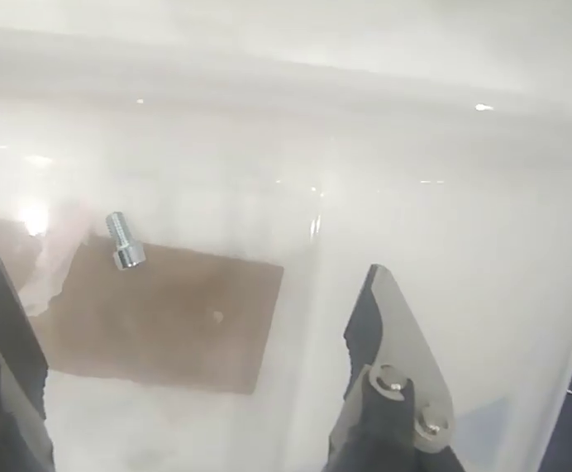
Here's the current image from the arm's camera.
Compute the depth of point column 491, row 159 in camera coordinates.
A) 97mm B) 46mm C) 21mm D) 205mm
D)
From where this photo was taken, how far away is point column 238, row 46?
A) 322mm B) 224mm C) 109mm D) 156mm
D)
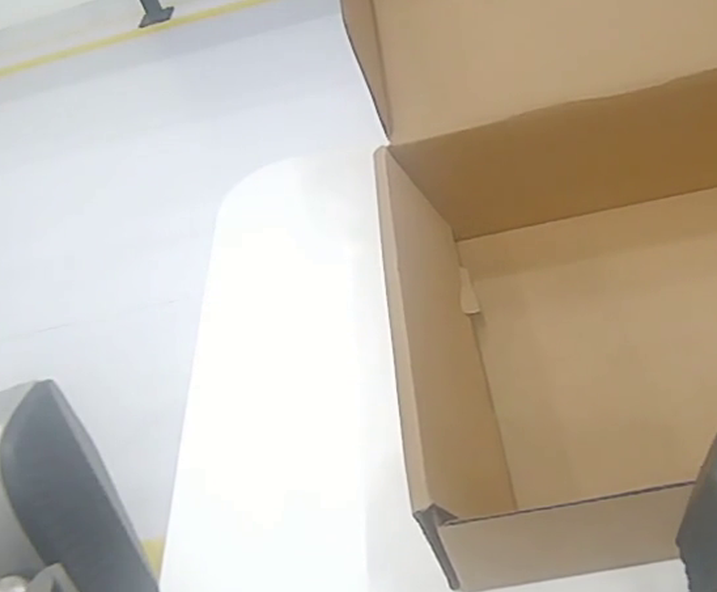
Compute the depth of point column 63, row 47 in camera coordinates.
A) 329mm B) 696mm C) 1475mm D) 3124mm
D)
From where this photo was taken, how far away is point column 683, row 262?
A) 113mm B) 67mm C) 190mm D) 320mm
D)
